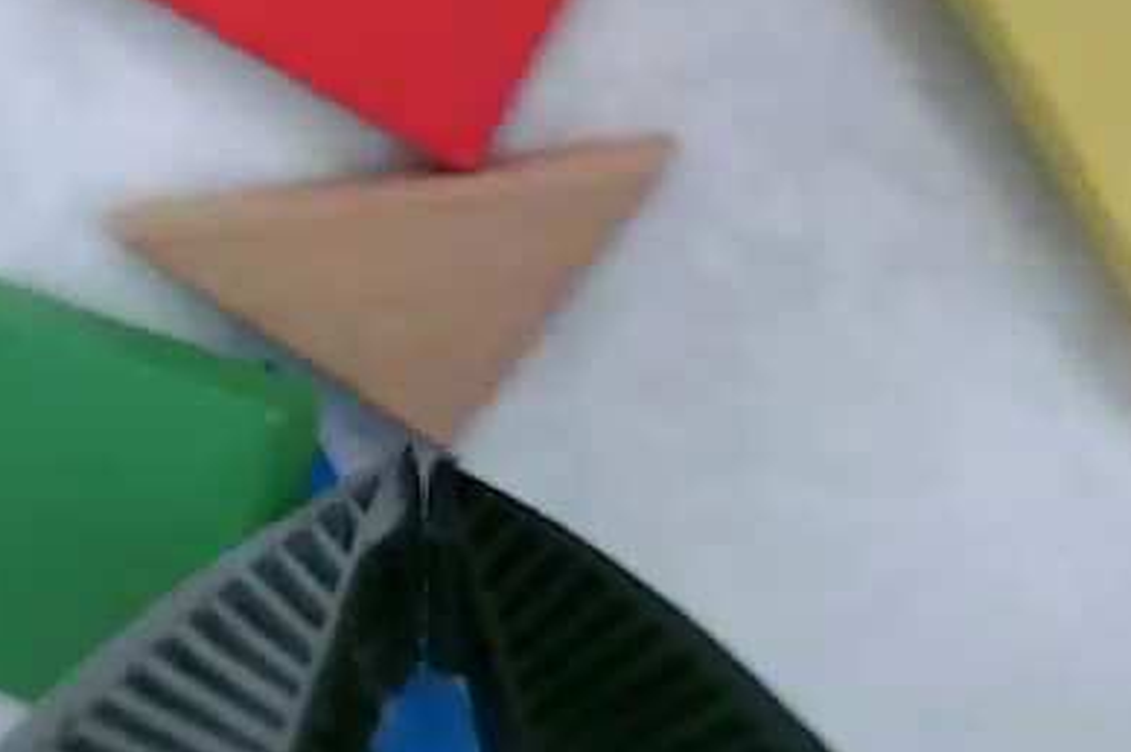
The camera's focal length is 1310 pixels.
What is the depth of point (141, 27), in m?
0.12
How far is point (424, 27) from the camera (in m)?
0.11
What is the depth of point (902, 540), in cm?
13.2
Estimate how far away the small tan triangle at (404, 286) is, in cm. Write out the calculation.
Actual size ≈ 2.4 cm
Opposite edges: (389, 176), (425, 439)
Size in the image = sqrt((425 - 389)^2 + (439 - 176)^2) = 265 px
Depth = focal length * actual size / size in the image = 1310 * 2.4 / 265 = 11.9 cm
